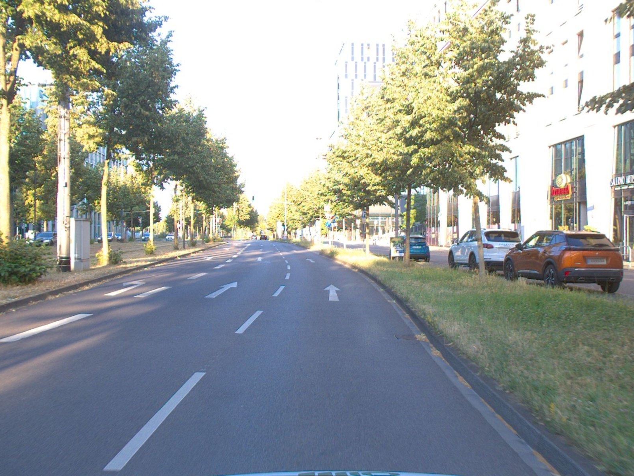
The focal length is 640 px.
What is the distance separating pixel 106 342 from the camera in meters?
9.08

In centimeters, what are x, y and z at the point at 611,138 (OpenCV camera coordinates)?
(1599, -516, 3476)

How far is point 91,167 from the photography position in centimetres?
6402

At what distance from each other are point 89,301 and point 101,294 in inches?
59.9

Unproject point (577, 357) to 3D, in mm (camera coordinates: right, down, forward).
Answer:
(3050, 1334, 7516)

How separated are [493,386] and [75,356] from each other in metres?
4.99

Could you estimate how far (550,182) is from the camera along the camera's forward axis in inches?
1688

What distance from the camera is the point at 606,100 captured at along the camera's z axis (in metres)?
7.70

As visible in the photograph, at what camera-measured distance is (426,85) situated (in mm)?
17422

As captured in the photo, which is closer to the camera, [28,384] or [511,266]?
[28,384]

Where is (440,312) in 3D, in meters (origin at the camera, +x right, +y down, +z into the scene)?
(2.17, 1.24, 11.24)

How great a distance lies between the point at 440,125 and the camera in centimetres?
1509

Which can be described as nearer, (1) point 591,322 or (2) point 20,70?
(1) point 591,322

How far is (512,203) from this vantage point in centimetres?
4924

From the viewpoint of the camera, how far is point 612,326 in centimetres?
966

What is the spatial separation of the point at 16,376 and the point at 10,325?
3.82 meters

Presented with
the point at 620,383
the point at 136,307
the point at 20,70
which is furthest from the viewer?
the point at 20,70

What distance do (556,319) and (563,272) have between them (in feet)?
18.2

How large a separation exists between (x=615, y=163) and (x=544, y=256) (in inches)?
833

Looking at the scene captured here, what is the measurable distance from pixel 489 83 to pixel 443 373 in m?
9.56

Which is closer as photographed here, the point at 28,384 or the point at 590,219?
the point at 28,384

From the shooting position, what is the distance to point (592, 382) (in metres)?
6.17

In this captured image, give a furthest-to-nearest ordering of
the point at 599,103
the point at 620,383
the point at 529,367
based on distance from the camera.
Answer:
the point at 599,103 > the point at 529,367 > the point at 620,383
